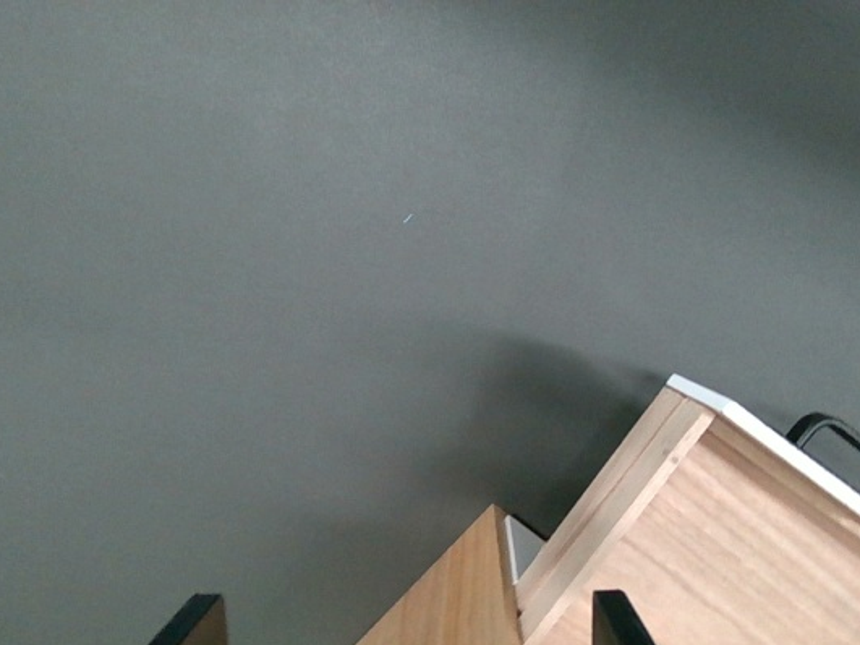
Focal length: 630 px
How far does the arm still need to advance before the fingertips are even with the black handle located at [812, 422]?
Along the gripper's pointing direction, the black handle located at [812, 422] lies ahead of the fingertips by 24 cm.
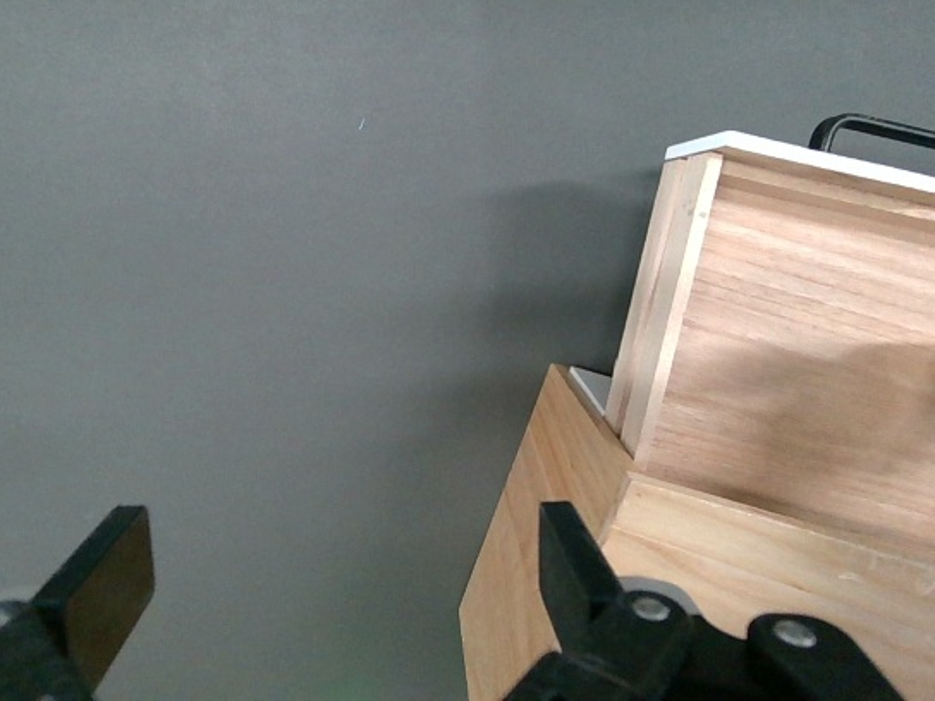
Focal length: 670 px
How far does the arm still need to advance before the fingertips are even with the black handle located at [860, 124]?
Along the gripper's pointing direction, the black handle located at [860, 124] lies ahead of the fingertips by 26 cm.
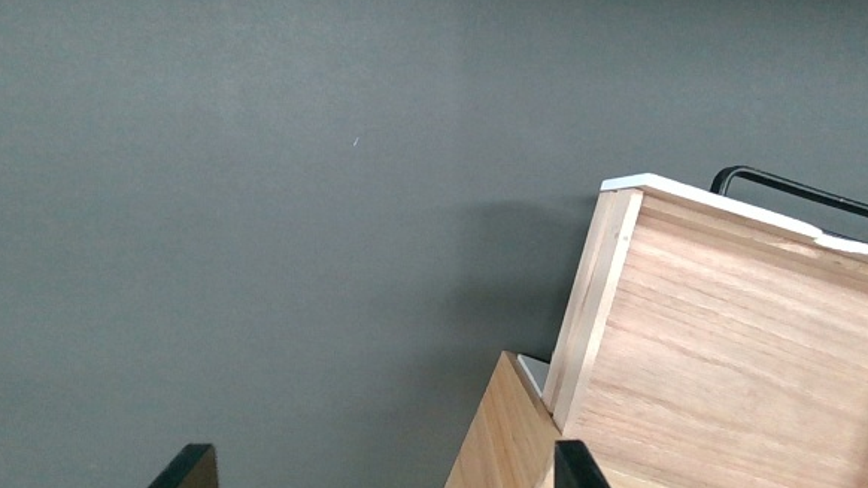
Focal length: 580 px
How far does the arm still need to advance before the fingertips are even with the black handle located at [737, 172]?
Along the gripper's pointing direction, the black handle located at [737, 172] lies ahead of the fingertips by 29 cm.
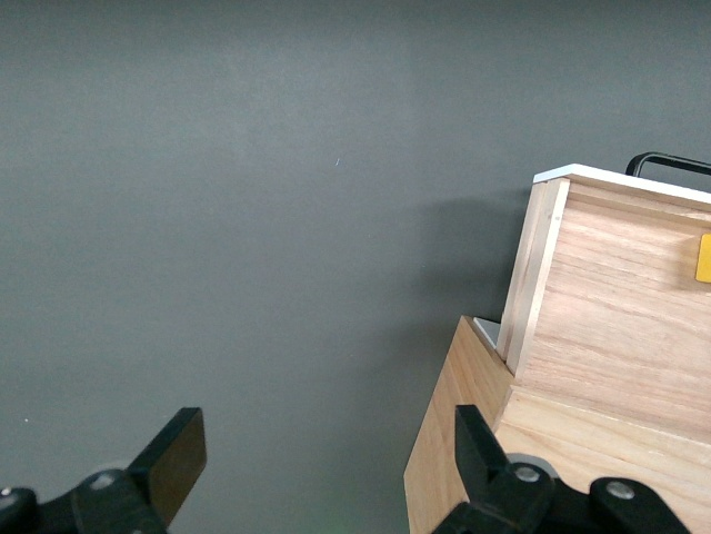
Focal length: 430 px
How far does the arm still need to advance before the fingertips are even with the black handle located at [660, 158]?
Along the gripper's pointing direction, the black handle located at [660, 158] lies ahead of the fingertips by 26 cm.
